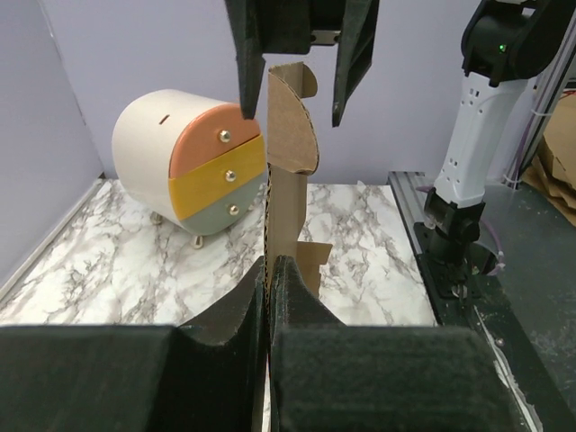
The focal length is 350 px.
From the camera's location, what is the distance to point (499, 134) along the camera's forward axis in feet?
1.59

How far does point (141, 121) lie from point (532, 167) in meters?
0.88

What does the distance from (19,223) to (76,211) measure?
0.436 ft

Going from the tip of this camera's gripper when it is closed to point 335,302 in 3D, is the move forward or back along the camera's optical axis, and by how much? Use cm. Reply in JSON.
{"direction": "forward", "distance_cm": 43.2}

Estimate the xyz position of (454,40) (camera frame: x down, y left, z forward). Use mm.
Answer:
(-364, -329, 703)

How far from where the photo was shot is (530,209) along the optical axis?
786mm

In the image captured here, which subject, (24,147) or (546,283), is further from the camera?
(24,147)

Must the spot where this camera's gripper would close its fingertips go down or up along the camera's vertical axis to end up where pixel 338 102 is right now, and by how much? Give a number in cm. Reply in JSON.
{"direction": "up", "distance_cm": 9.7}

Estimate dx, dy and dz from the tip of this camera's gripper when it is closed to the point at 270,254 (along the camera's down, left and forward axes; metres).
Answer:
(-0.006, 0.001, -0.018)

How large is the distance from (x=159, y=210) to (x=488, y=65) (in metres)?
0.55

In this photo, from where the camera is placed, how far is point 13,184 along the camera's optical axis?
634mm

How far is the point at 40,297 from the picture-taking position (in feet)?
1.92

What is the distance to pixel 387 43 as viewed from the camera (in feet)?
2.33

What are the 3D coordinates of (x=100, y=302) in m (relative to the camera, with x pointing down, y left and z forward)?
(0.135, 0.315, 0.577)

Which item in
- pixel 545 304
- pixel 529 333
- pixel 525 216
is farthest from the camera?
pixel 525 216

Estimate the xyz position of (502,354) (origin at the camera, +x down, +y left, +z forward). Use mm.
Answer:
(193, -307, 506)

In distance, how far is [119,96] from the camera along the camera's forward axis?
0.80 metres

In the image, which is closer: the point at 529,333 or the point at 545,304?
the point at 529,333

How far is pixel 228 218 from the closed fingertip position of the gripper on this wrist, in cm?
55.2

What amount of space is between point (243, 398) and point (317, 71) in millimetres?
774

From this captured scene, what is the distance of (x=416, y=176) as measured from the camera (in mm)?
889

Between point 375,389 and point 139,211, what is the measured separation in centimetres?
81.8

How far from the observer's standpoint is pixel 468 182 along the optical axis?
52.6 cm

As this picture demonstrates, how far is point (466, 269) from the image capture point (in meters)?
0.63

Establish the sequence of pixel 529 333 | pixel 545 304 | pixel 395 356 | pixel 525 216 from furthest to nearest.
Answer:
1. pixel 525 216
2. pixel 545 304
3. pixel 529 333
4. pixel 395 356

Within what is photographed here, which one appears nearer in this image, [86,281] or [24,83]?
[86,281]

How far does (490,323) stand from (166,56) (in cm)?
79.3
